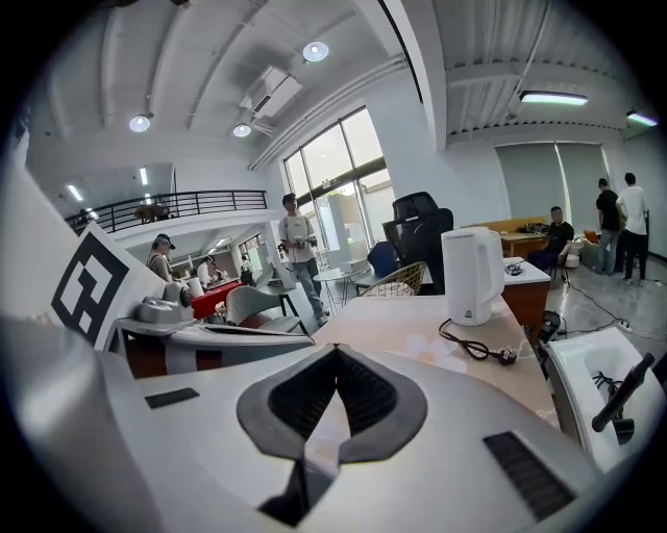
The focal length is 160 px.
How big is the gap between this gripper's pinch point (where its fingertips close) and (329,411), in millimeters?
266

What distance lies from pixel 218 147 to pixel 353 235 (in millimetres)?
5959

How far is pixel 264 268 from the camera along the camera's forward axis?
5323 millimetres

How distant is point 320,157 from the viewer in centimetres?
442.3

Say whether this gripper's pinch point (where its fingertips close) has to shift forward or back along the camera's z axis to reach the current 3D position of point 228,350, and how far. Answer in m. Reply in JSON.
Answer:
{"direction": "back", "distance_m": 0.035}

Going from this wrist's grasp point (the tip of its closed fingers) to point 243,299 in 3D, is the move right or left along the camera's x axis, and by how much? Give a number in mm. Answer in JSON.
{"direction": "left", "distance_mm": 754}

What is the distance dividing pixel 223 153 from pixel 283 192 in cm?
283.2

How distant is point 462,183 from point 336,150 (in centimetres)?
354.9

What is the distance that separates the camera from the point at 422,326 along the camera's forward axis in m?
0.428

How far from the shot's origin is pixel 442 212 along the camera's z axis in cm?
91.3

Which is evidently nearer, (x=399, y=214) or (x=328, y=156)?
(x=399, y=214)

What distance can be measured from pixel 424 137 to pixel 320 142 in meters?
3.203

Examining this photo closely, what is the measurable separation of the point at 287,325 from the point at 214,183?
5846mm

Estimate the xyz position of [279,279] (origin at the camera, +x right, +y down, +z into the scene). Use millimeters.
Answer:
(-1652, 339, 4441)

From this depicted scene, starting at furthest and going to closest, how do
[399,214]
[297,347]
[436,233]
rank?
[399,214]
[436,233]
[297,347]

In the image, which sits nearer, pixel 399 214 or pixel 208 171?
pixel 399 214

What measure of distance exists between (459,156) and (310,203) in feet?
14.388

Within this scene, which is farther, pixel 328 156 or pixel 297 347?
pixel 328 156

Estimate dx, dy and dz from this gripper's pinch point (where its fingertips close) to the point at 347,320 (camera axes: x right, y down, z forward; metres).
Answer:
(0.051, 0.149, 0.483)

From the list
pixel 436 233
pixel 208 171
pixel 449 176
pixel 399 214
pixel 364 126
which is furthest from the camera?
pixel 208 171

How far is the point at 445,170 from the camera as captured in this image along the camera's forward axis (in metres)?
2.628

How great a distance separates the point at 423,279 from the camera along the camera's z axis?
1.095 metres

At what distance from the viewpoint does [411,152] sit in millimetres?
2888

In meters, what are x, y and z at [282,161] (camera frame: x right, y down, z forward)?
(-1.993, -3.978, 5.059)

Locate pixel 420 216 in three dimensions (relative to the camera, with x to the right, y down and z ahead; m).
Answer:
(0.585, -0.362, 0.986)

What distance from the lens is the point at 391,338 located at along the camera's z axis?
42.0 centimetres

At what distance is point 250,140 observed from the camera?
4799mm
